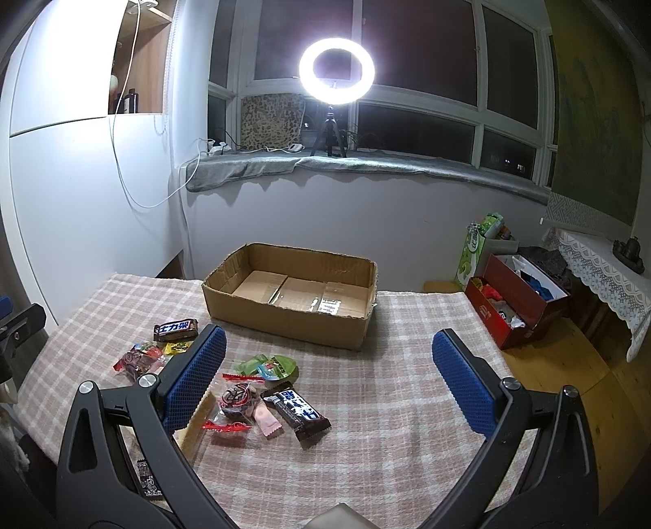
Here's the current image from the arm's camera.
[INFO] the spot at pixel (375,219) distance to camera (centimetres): 83.5
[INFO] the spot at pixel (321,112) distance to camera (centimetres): 125.6
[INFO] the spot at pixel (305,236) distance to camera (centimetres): 85.8
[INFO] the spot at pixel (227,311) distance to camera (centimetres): 35.3
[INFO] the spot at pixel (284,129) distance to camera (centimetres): 129.0
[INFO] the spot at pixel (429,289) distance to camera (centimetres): 91.9
